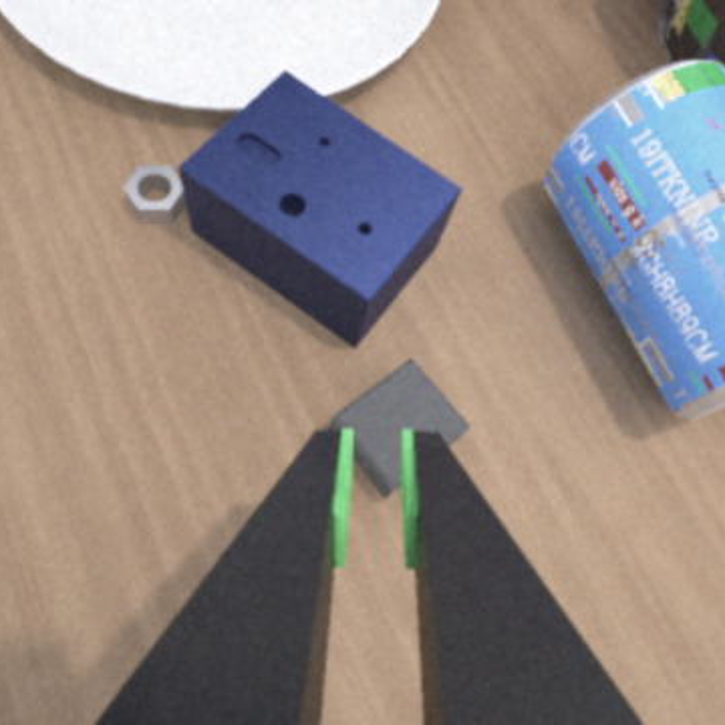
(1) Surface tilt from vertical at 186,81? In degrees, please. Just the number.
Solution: 78
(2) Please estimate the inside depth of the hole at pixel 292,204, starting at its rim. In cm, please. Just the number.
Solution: 1.1
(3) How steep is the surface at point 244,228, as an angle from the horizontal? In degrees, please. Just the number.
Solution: 89
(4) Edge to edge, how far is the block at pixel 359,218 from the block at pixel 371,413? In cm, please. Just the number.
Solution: 1.8
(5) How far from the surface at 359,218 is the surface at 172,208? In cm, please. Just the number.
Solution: 7.6
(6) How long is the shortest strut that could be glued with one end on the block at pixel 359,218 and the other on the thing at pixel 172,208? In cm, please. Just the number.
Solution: 0.8
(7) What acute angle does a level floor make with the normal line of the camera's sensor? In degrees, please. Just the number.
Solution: 68
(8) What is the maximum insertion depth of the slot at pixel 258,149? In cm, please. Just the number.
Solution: 0.3
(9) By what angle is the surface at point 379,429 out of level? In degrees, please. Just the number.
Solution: 0
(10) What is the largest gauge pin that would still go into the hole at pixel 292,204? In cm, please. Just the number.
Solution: 0.9
